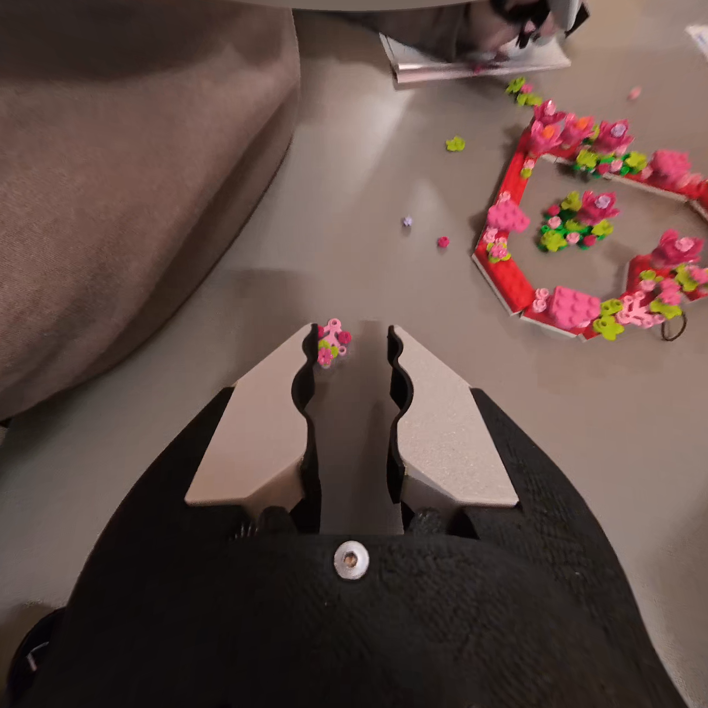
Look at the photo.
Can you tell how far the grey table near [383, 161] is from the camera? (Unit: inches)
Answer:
9.2
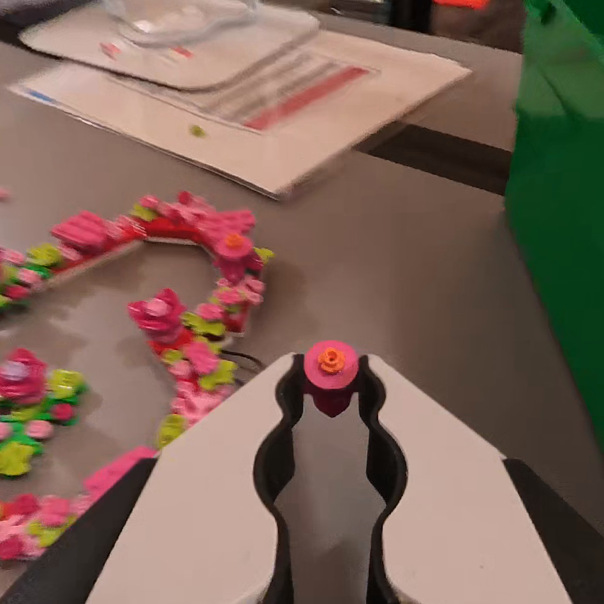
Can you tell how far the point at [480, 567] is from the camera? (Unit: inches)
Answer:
2.6
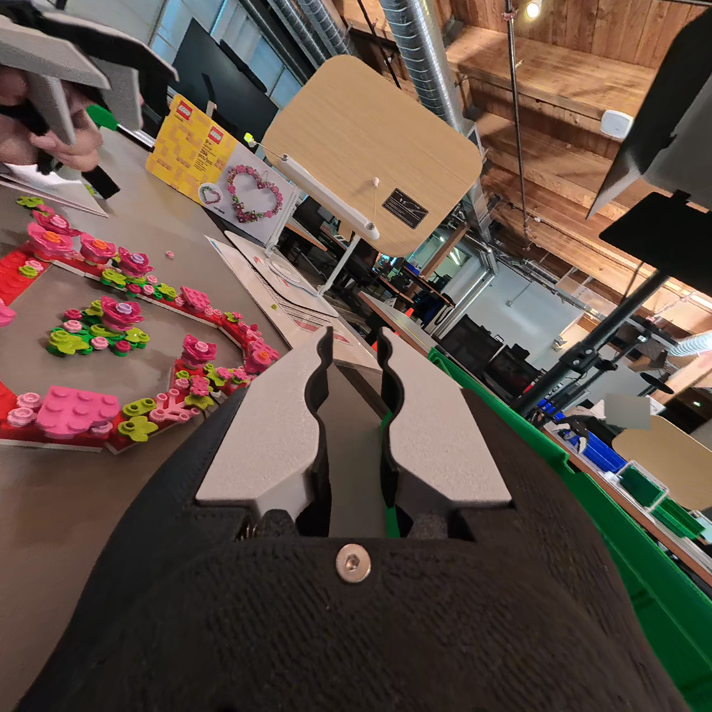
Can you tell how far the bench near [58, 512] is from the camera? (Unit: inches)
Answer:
4.3
